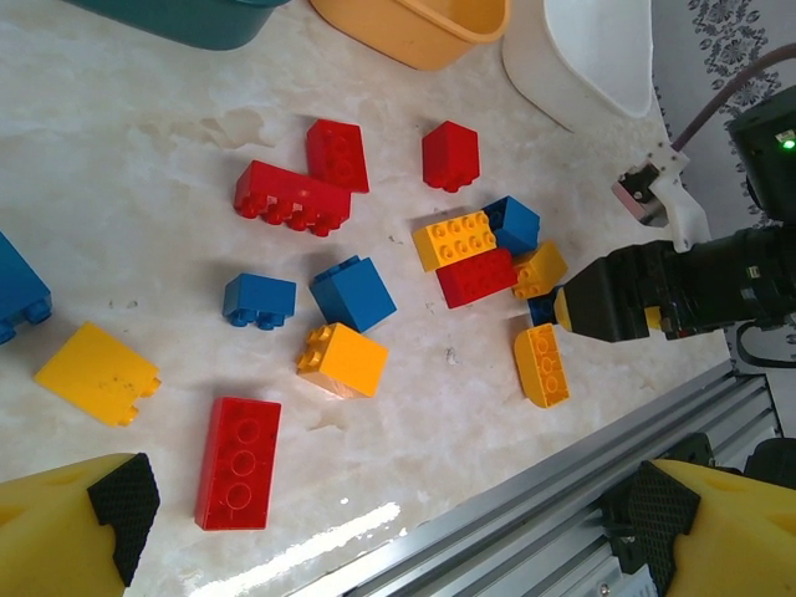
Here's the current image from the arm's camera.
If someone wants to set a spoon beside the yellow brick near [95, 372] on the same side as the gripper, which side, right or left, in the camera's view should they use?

right

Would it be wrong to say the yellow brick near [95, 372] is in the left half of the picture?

no

